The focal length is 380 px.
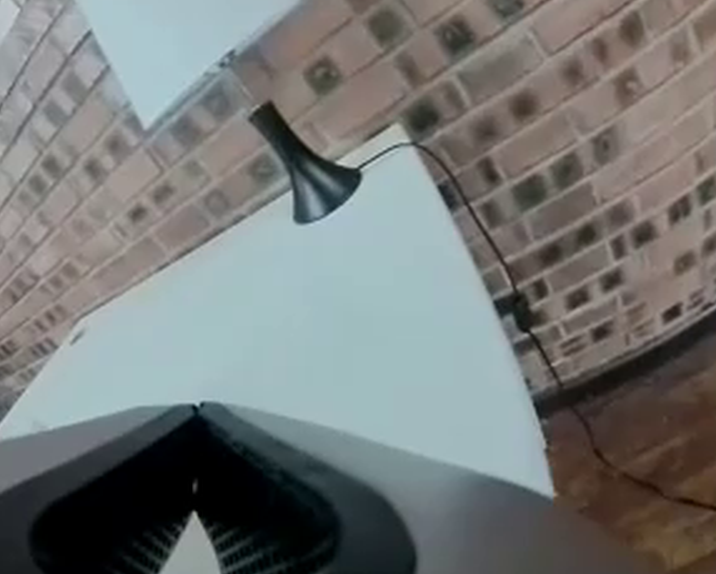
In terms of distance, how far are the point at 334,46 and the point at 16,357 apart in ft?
4.216

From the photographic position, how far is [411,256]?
288 mm

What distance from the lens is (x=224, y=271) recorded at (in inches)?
18.45

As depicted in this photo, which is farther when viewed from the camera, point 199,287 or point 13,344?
point 13,344

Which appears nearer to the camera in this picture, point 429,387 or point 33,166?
point 429,387

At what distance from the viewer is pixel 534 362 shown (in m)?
0.793

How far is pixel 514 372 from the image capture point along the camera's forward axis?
0.191 metres

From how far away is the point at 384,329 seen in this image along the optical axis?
9.87 inches

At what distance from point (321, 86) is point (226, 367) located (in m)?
0.378

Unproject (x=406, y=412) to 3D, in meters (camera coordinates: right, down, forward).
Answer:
(0.026, 0.062, 0.199)

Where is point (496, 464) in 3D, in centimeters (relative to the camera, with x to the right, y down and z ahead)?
(5.9, 7.1, 15.9)

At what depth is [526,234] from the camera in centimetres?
62.3

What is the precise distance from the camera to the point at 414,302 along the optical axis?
254mm

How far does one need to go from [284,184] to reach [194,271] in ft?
0.633

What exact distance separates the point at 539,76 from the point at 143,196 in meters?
0.627

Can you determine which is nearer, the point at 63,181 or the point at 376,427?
the point at 376,427

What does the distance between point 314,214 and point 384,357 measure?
0.765 feet

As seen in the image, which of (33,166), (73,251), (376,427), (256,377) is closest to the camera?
(376,427)

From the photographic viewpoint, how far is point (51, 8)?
0.338 metres

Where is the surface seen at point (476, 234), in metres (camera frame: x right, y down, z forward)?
(0.184, -0.076, 0.614)

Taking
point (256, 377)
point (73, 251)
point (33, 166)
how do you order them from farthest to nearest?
point (73, 251) → point (33, 166) → point (256, 377)

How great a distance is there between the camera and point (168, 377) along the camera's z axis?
34.0 cm
